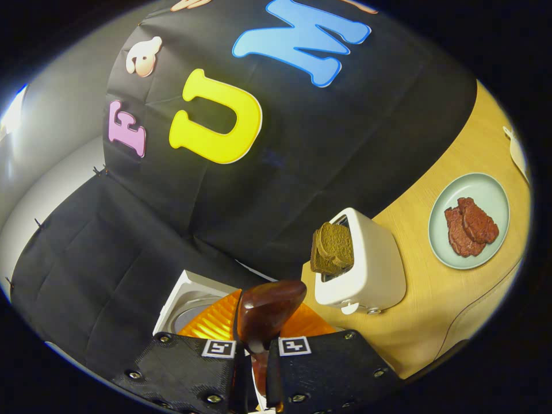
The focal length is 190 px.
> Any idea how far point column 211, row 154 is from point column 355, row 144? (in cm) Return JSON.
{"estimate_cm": 41.9}
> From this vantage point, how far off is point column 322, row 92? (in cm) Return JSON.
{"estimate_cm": 35.6}
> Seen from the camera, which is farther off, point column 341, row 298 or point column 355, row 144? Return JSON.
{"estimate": "point column 355, row 144"}
